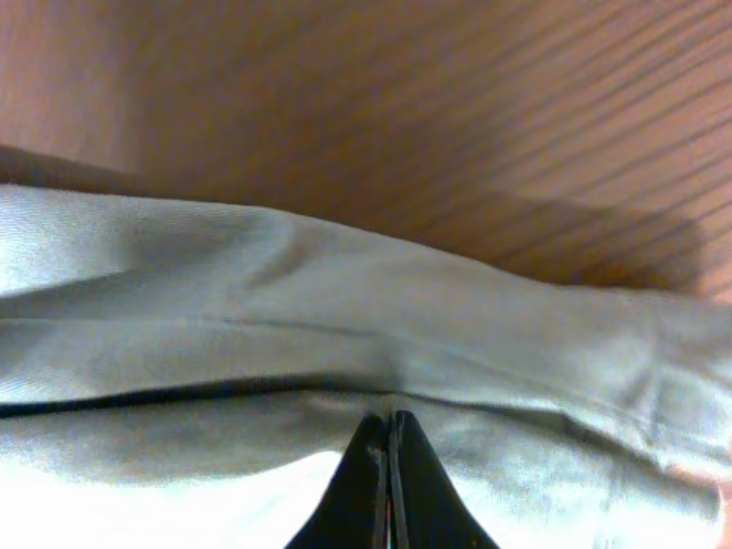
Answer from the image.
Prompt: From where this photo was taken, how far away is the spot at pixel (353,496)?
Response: 6.7 centimeters

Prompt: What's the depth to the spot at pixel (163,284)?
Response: 9.2 centimeters

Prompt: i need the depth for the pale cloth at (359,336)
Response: 9.5 centimeters

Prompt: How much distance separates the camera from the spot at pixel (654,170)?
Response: 8.8 centimeters

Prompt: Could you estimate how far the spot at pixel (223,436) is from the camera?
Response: 10.1 centimeters

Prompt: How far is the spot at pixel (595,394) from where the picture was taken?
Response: 10.0 centimeters

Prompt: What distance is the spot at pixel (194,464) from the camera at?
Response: 10.3 centimeters

